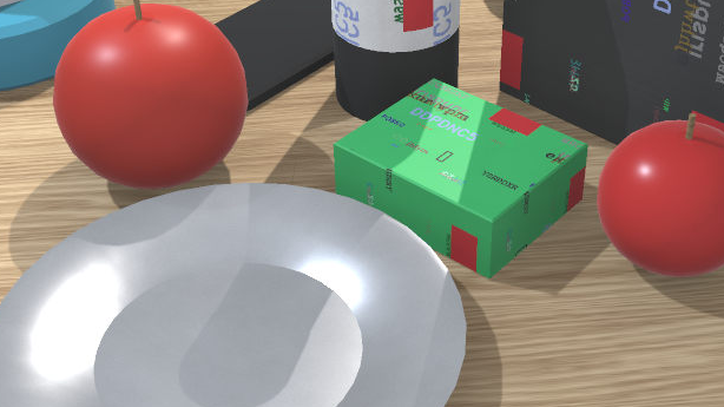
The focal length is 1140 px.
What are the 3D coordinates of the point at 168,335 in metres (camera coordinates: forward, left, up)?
(0.427, 0.072, -0.049)

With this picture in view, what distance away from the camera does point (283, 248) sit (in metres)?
0.459

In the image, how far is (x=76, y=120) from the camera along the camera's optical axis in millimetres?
465

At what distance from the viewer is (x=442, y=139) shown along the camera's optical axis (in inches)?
18.75

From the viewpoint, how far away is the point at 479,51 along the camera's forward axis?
591 millimetres

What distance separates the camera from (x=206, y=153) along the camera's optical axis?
47.7 centimetres

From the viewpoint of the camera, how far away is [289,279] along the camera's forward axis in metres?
0.449

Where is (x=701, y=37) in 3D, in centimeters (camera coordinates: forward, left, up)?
(46.0, -13.8, 6.7)

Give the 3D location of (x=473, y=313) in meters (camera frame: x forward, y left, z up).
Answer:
(0.437, -0.043, -0.042)

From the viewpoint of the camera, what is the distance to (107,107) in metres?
0.456

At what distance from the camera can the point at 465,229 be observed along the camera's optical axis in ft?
1.463

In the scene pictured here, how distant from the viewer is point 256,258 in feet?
1.504
